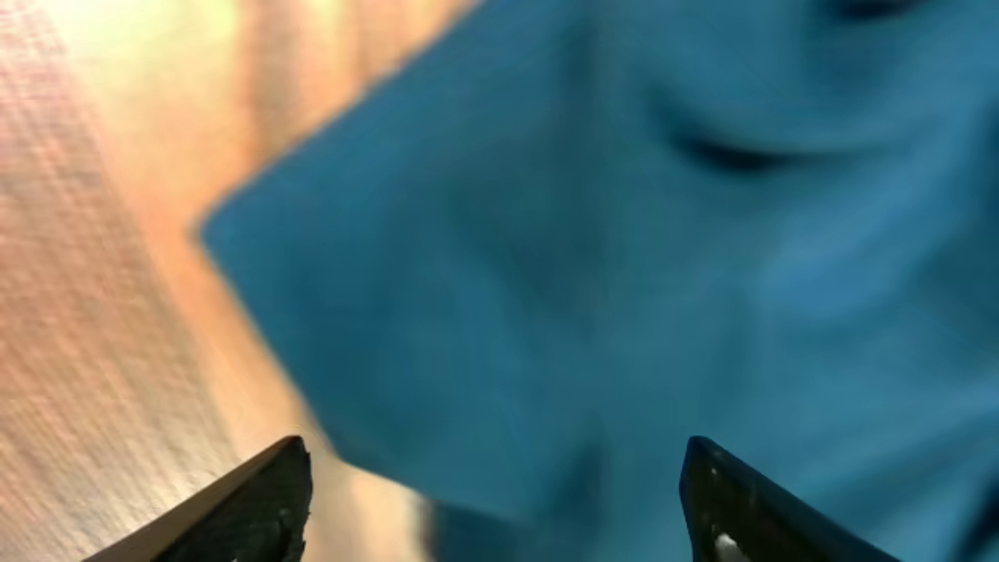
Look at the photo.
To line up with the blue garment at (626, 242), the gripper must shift right.
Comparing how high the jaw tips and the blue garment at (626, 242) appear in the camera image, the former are lower.
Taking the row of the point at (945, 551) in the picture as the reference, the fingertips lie above it.
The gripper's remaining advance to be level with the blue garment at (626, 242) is 2.2 inches.
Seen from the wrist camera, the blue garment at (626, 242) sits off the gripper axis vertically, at 0.9 inches up.
